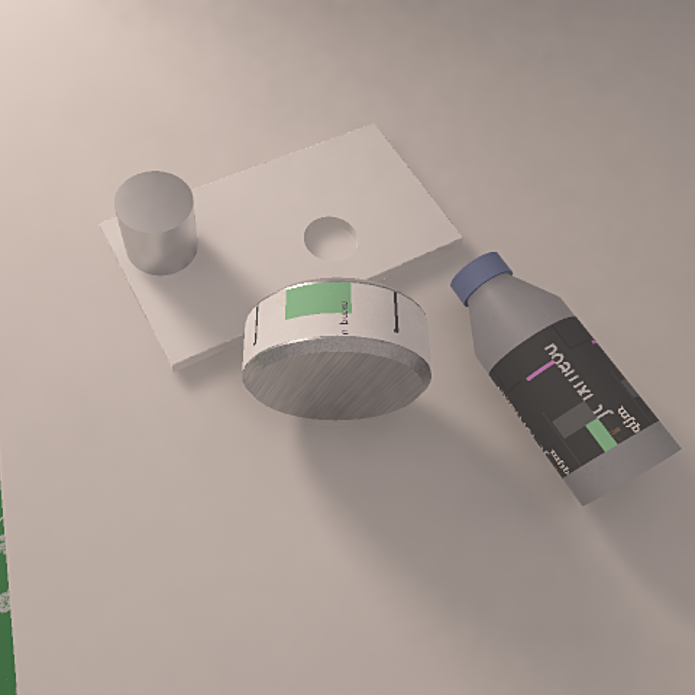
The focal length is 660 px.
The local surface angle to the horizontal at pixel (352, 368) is 90°.
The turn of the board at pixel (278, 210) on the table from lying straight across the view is 31°.
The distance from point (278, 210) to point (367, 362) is 14.6 centimeters.
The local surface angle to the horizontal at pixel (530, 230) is 0°.
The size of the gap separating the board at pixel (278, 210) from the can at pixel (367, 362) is 1.8 centimeters.
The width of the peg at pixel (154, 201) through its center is 3.9 centimeters.
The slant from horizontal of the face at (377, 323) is 16°.
